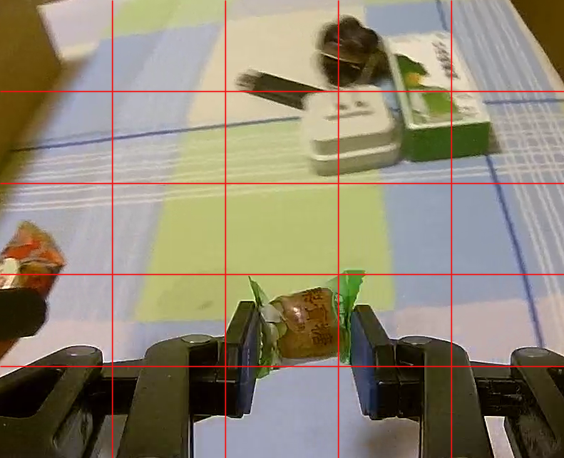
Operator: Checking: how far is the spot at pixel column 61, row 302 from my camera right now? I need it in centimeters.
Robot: Looks like 32.0 centimeters.
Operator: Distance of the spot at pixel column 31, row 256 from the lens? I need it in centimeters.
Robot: 19.5 centimeters or so.
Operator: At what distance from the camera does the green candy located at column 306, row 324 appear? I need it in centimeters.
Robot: The depth is 14.1 centimeters.
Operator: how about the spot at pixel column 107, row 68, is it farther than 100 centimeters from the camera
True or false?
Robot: false
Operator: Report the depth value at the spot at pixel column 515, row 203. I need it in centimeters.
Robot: Close to 31.3 centimeters.
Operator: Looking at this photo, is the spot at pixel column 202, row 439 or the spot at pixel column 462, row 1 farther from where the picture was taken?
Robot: That's the spot at pixel column 462, row 1.
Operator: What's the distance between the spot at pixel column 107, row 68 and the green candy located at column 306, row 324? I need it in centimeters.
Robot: It comes to 44.4 centimeters.
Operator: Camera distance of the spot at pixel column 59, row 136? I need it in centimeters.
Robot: That's 44.1 centimeters.
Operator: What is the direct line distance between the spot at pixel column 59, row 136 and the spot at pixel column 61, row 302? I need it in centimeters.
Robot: Looks like 18.5 centimeters.
